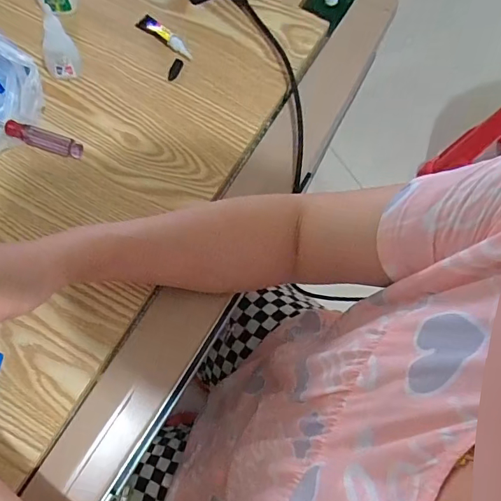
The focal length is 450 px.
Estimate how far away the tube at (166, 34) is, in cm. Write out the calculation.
Edges: (138, 21), (191, 57)
Real span ≈ 6.9 cm
Apparent span = √((191 − 138)² + (57 − 21)²) = 64 px
Depth = focal length × real span / apparent span = 450 × 6.9 / 64 = 48.5 cm
